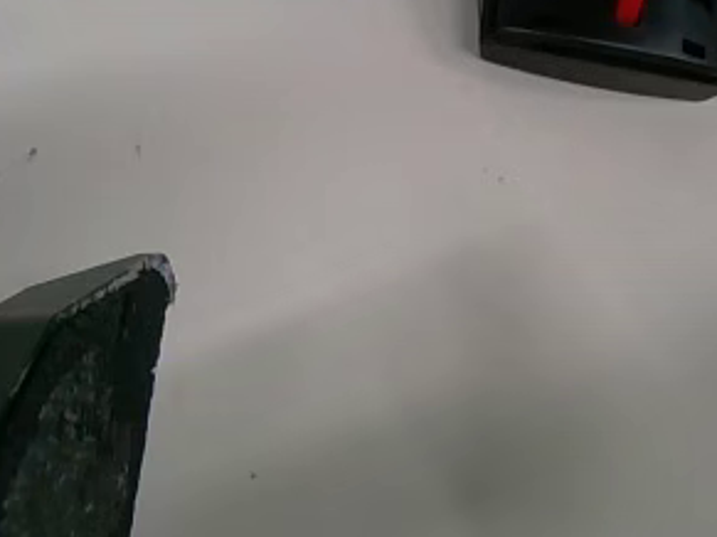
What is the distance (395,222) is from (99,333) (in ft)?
0.327

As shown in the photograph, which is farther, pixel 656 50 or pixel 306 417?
pixel 656 50

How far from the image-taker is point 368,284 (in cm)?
17.0

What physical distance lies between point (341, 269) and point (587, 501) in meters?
0.056

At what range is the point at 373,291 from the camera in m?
0.169

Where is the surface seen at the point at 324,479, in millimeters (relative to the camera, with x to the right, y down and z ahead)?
(-5, 31, 148)

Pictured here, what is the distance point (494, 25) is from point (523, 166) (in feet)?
0.109

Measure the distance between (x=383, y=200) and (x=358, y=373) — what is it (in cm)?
3.7

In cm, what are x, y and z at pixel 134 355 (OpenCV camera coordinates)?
(-2.1, 0.8, 9.3)

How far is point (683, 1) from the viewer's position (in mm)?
207

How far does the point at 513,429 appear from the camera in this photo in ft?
0.520

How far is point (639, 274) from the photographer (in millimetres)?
180

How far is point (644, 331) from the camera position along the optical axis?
0.565 feet

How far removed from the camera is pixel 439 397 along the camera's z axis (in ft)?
0.524

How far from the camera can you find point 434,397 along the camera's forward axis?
16.0 centimetres

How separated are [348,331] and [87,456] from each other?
87mm

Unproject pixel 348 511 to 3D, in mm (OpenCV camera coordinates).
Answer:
(-1, 35, 145)

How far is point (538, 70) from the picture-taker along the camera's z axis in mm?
205

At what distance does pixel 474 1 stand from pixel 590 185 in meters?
0.056
